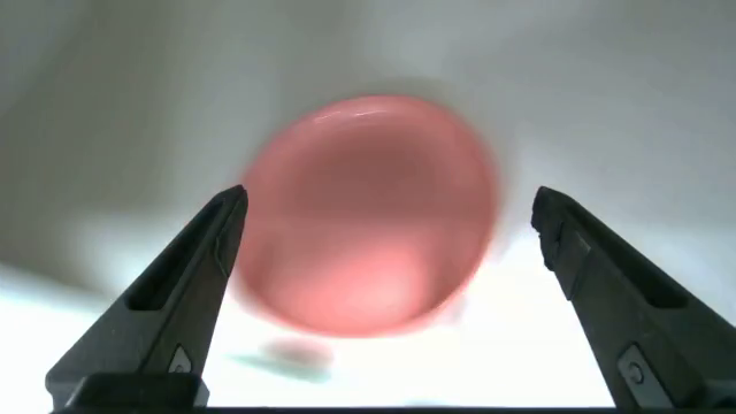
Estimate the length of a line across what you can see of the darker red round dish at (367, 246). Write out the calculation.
True size ~ 14.4 cm
Edge pixels: (362, 337), (376, 96)
Size in the image = sqrt((376 - 362)**2 + (337 - 96)**2) = 241 px
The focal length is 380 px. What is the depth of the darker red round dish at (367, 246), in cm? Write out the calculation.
Depth = focal length * true size / size in the image = 380 * 14.4 / 241 = 22.7 cm
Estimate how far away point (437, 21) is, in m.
0.268
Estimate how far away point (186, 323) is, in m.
0.082
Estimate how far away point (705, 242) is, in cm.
16.6
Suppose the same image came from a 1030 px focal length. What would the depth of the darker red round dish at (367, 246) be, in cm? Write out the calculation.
Depth = focal length * true size / size in the image = 1030 * 14.4 / 241 = 61.5 cm
